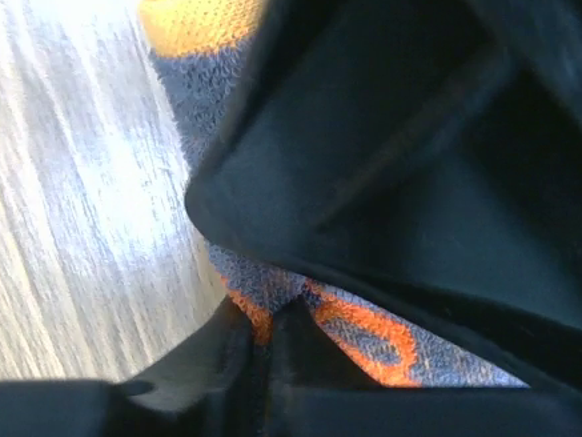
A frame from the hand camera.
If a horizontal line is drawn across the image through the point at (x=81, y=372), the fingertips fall above it.
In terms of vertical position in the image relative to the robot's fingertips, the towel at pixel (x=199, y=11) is further up.
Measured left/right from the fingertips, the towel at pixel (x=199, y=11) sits 1 centimetre to the left.
